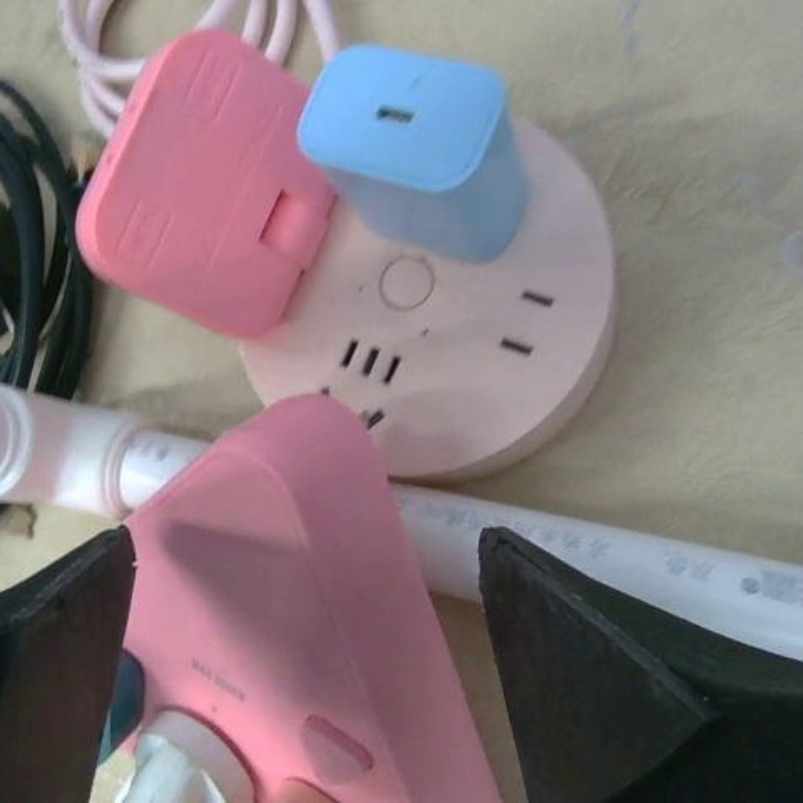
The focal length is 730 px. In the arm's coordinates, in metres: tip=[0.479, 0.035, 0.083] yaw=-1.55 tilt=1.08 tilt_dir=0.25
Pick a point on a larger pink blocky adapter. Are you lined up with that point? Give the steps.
Larger pink blocky adapter: pixel (203, 178)
Where the gripper would land if lowered vertically: (306, 539)
Offset right in the picture ≈ -0.024 m
Offset up in the picture ≈ 0.084 m
Picture right, in the arm's axes = (cos(yaw), sin(yaw)) = (cos(-1.55), sin(-1.55)) = (0.021, -1.000)
Picture up, in the arm's axes = (-sin(yaw), cos(yaw)) = (1.000, 0.021)
Move = offset right × picture right + offset up × picture up = -0.024 × (0.021, -1.000) + 0.084 × (1.000, 0.021) = (0.083, 0.026) m
Target = tip + move = (0.479, 0.035) + (0.083, 0.026) = (0.562, 0.061) m
Length of the move = √(0.083² + 0.026²) = 0.087 m
Lined up (within 0.02 m)? 0.087 ≥ 0.02, so no
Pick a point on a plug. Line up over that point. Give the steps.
Plug: pixel (412, 141)
Where the gripper would land if lowered vertically: (306, 539)
Offset right in the picture ≈ 0.027 m
Offset up in the picture ≈ 0.078 m
Picture right, in the arm's axes = (cos(yaw), sin(yaw)) = (cos(-1.55), sin(-1.55)) = (0.021, -1.000)
Picture up, in the arm's axes = (-sin(yaw), cos(yaw)) = (1.000, 0.021)
Move = offset right × picture right + offset up × picture up = 0.027 × (0.021, -1.000) + 0.078 × (1.000, 0.021) = (0.079, -0.025) m
Target = tip + move = (0.479, 0.035) + (0.079, -0.025) = (0.558, 0.010) m
Length of the move = √(0.079² + (-0.025)²) = 0.083 m
Lined up to begin with (within 0.02 m)? 0.083 ≥ 0.02, so no
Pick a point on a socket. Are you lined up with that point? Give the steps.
Socket: pixel (465, 335)
Where the gripper would land if lowered vertically: (306, 539)
Offset right in the picture ≈ 0.027 m
Offset up in the picture ≈ 0.050 m
Picture right, in the arm's axes = (cos(yaw), sin(yaw)) = (cos(-1.55), sin(-1.55)) = (0.021, -1.000)
Picture up, in the arm's axes = (-sin(yaw), cos(yaw)) = (1.000, 0.021)
Move = offset right × picture right + offset up × picture up = 0.027 × (0.021, -1.000) + 0.050 × (1.000, 0.021) = (0.051, -0.026) m
Target = tip + move = (0.479, 0.035) + (0.051, -0.026) = (0.530, 0.009) m
Length of the move = √(0.051² + (-0.026)²) = 0.057 m
Lined up (within 0.02 m)? 0.057 ≥ 0.02, so no
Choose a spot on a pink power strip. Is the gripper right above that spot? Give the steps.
Pink power strip: pixel (330, 670)
Where the gripper would land if lowered vertically: (306, 539)
Offset right in the picture ≈ 0.003 m
Offset up in the picture ≈ -0.025 m
Picture right, in the arm's axes = (cos(yaw), sin(yaw)) = (cos(-1.55), sin(-1.55)) = (0.021, -1.000)
Picture up, in the arm's axes = (-sin(yaw), cos(yaw)) = (1.000, 0.021)
Move = offset right × picture right + offset up × picture up = 0.003 × (0.021, -1.000) + (-0.025) × (1.000, 0.021) = (-0.025, -0.004) m
Target = tip + move = (0.479, 0.035) + (-0.025, -0.004) = (0.454, 0.031) m
Length of the move = √((-0.025)² + (-0.004)²) = 0.025 m
Lined up (within 0.02 m)? 0.025 ≥ 0.02, so no
